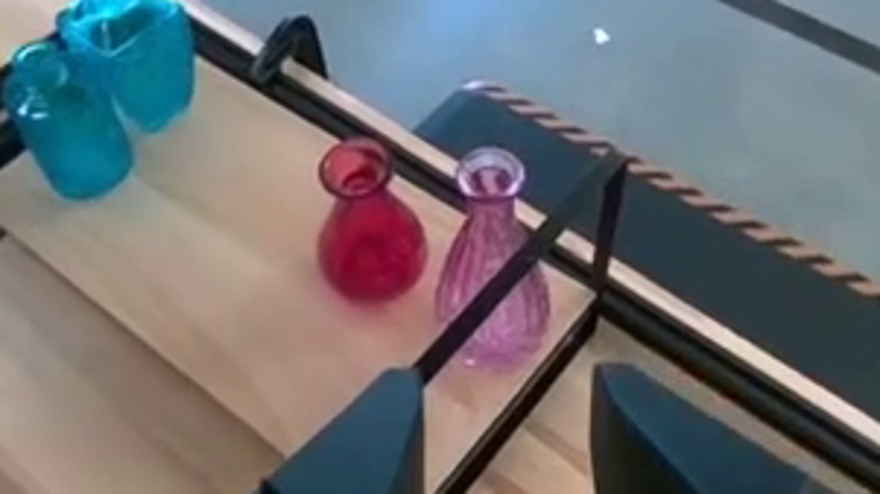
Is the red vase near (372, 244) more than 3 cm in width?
yes
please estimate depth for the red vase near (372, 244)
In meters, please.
around 0.566 m
